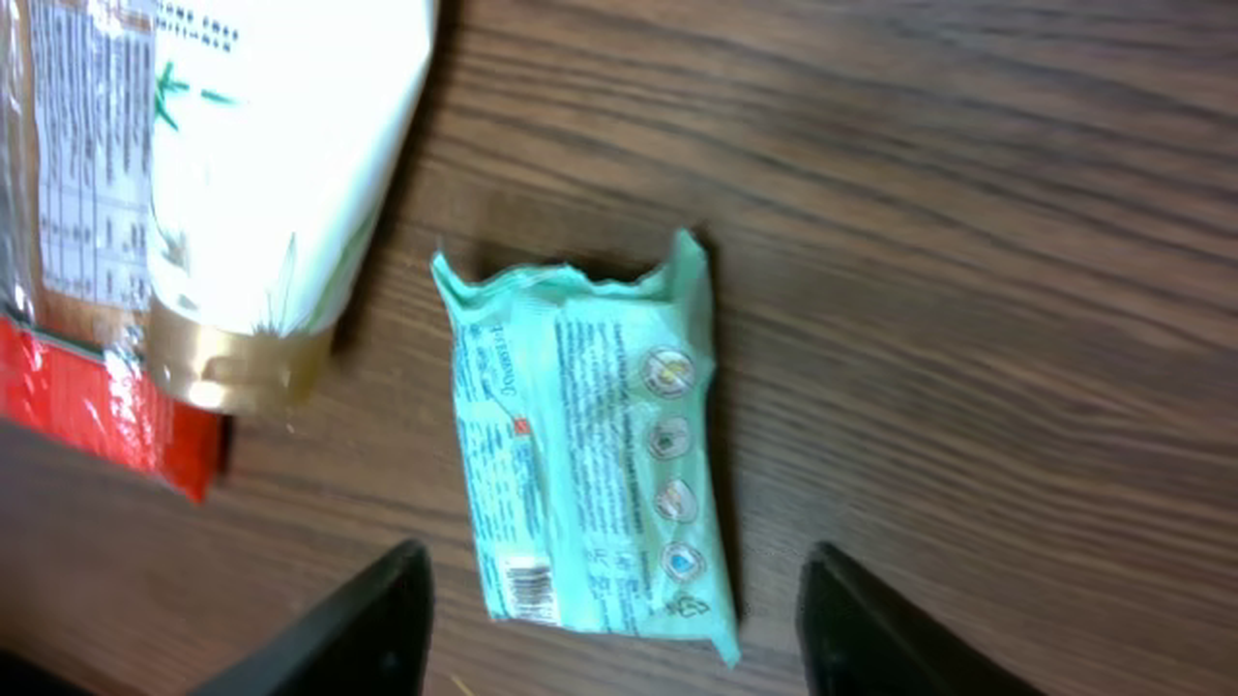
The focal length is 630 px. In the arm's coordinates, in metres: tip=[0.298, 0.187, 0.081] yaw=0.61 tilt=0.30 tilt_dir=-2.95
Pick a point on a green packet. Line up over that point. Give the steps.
Green packet: pixel (583, 366)
Where the gripper would land: (686, 408)
Offset right in the image ≈ -0.026 m
Offset up in the image ≈ 0.010 m
Image right, in the arm's axes = (cos(yaw), sin(yaw)) = (cos(0.61), sin(0.61)) = (0.820, 0.573)
Image up, in the arm's axes = (-sin(yaw), cos(yaw)) = (-0.573, 0.820)
Move = offset right × image right + offset up × image up = -0.026 × (0.820, 0.573) + 0.010 × (-0.573, 0.820) = (-0.027, -0.007) m
Target = tip + move = (0.298, 0.187) + (-0.027, -0.007) = (0.271, 0.180) m
Length of the move = √((-0.027)² + (-0.007)²) = 0.028 m
Lined up before the move (within 0.02 m)? 0.028 ≥ 0.02, so no
